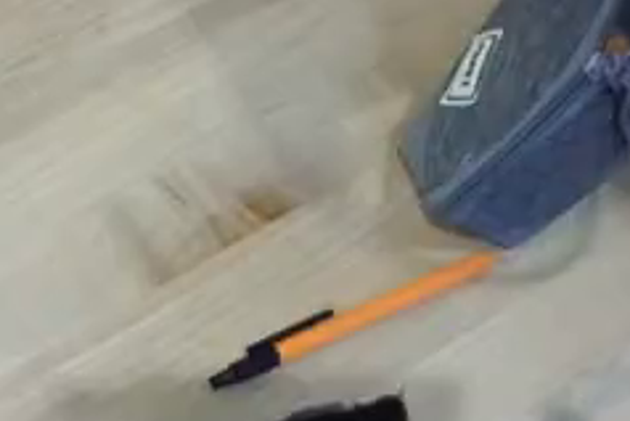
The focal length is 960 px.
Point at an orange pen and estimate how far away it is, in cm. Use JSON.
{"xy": [321, 329], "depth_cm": 44.4}
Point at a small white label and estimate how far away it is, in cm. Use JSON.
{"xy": [467, 78], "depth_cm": 42.7}
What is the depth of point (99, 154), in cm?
43.9
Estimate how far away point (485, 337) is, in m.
0.461
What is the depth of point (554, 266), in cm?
47.1
